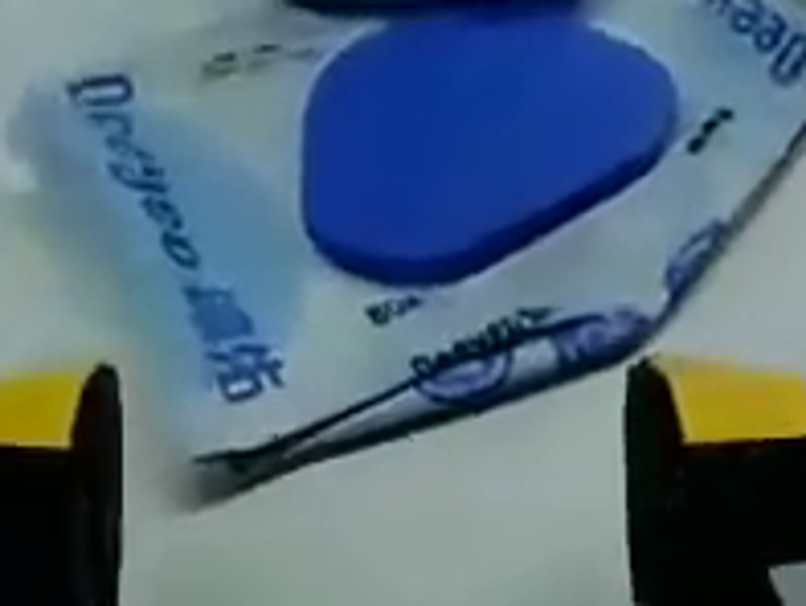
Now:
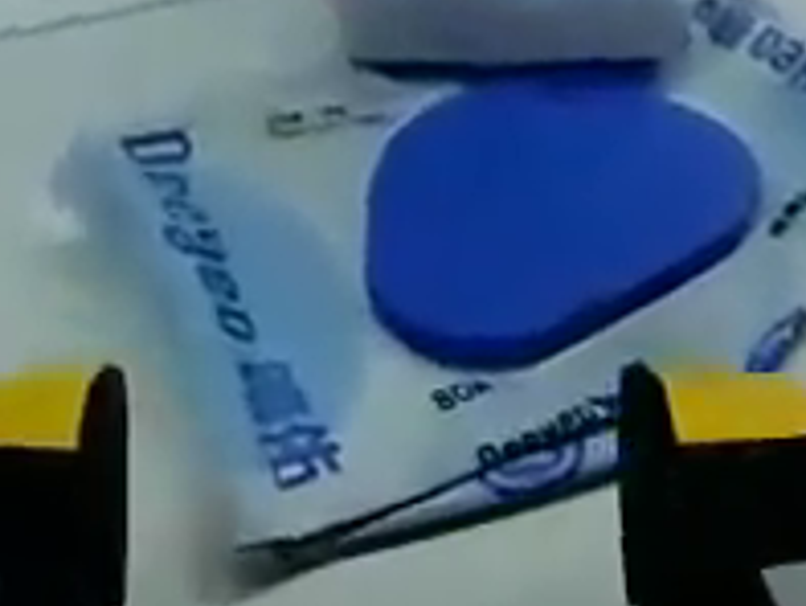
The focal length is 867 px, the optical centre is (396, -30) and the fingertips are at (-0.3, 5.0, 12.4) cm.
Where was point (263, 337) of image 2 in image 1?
[207, 264]
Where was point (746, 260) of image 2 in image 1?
[664, 176]
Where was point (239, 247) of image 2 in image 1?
[181, 181]
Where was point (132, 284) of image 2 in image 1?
[84, 223]
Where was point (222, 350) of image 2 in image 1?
[169, 276]
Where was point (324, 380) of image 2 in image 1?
[265, 303]
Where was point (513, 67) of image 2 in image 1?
[437, 0]
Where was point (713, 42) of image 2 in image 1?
out of view
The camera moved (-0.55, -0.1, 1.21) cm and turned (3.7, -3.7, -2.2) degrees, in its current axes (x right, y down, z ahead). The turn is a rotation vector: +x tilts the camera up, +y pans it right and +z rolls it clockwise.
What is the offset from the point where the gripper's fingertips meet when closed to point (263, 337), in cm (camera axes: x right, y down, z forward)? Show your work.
Same point in image 1: (207, 264)
Lens distortion: too large to triangulate
Depth: about 17.0 cm
Right of the camera: about -2.8 cm
Down from the camera: about 7.7 cm
Offset = (right, down, depth) - fingertips = (-2.8, 7.7, 17.0) - (-0.3, 5.0, 12.4) = (-2.5, 2.7, 4.6) cm
Between the fingers? no
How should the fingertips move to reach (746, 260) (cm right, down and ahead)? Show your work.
Same point in image 1: (664, 176)
Lens distortion: too large to triangulate
Depth: about 19.9 cm
Right of the camera: about 8.9 cm
Down from the camera: about 7.4 cm
Offset = (right, down, depth) - fingertips = (8.9, 7.4, 19.9) - (-0.3, 5.0, 12.4) = (9.2, 2.4, 7.5) cm
Between the fingers? no
